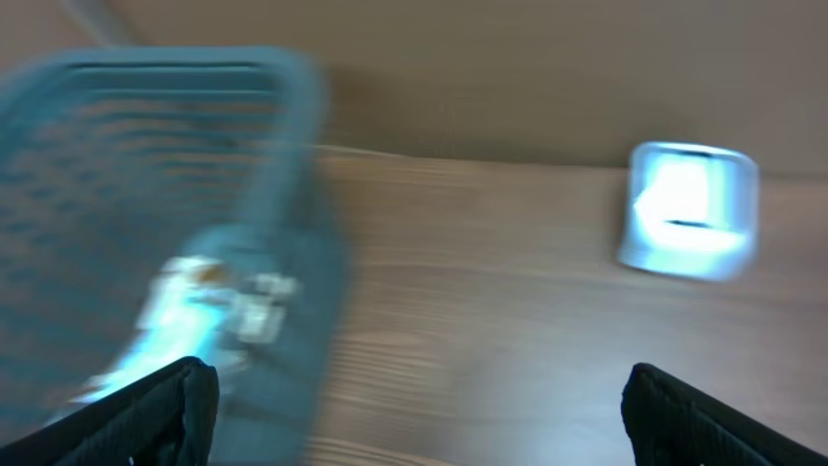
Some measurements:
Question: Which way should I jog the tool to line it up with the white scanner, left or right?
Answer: Right

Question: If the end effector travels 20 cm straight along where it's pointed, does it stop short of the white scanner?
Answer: Yes

